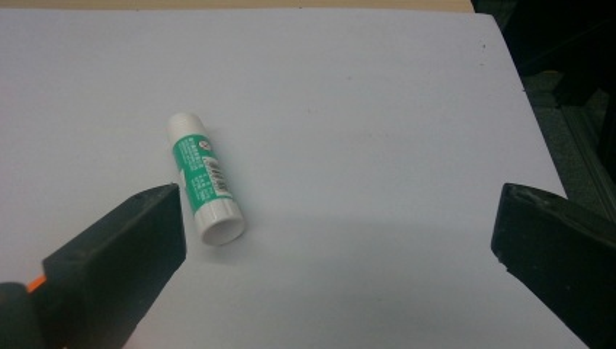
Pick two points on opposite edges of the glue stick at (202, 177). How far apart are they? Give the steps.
Real size ≈ 2.3 cm
Endpoints: (184, 184), (223, 171)
Size in pixels = sqrt((223 - 184)^2 + (184 - 171)^2) = 41 px
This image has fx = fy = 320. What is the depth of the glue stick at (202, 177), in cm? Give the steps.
Distance from the camera = focal length * real size / size in pixels = 320 * 2.3 / 41 = 18.0 cm
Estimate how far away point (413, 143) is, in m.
0.219
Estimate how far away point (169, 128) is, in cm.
21.6
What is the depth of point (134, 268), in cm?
6.9
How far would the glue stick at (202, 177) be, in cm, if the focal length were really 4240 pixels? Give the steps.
Distance from the camera = focal length * real size / size in pixels = 4240 * 2.3 / 41 = 237.9 cm
